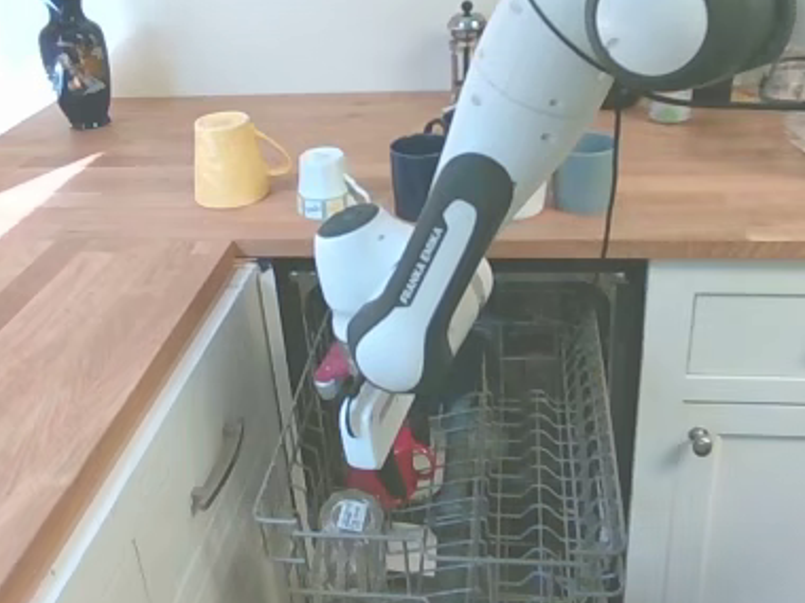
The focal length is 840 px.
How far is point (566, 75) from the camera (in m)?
0.633
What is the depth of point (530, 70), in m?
0.638
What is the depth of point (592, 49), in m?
0.623
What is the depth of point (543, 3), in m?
0.619
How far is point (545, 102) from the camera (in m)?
0.647
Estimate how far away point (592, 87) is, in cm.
64.5
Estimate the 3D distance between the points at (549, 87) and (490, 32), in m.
0.070
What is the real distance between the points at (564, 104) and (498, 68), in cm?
5.8
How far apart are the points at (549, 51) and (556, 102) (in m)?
0.042
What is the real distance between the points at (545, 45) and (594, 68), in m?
0.042
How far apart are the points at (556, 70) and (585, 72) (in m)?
0.023
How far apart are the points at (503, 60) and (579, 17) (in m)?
0.068
